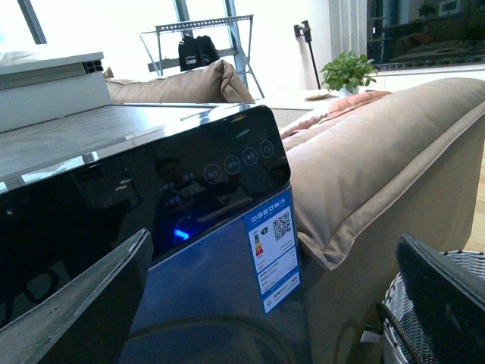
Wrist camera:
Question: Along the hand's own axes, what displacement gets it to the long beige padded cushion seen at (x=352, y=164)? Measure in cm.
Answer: 17.2 cm to the right; 15.1 cm down; 36.9 cm forward

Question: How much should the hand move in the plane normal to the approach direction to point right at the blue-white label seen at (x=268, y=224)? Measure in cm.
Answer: 1.8 cm to the right; 13.1 cm down

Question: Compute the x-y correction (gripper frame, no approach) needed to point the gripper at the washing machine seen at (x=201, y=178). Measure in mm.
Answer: 45 mm to the left; 58 mm down

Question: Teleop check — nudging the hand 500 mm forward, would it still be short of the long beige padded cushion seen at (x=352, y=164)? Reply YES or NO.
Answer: NO

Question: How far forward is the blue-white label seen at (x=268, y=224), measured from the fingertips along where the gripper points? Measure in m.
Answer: about 0.183 m

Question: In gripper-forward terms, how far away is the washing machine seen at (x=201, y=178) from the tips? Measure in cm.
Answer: about 15.1 cm

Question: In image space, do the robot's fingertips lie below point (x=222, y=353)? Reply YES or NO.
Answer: NO

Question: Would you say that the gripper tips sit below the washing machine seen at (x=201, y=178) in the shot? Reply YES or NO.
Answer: YES

